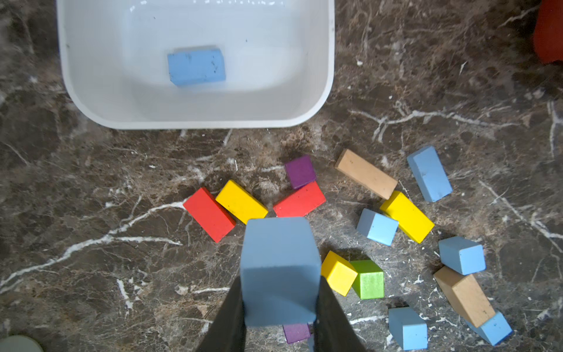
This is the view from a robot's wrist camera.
Sweeping your eyes across this photo in one direction, from which side, left or right, should you start so that the brick located at (429, 174) is seen before the light blue block located at (278, 259)?
Answer: right
Would the brick located at (429, 174) have a smaller row number than the light blue block located at (278, 259) in an image array where row 0 is the top?
Answer: yes
After mirroring the image horizontally, which of the two has the smaller x coordinate, the light blue block located at (278, 259) or the brick located at (429, 174)?
Answer: the brick
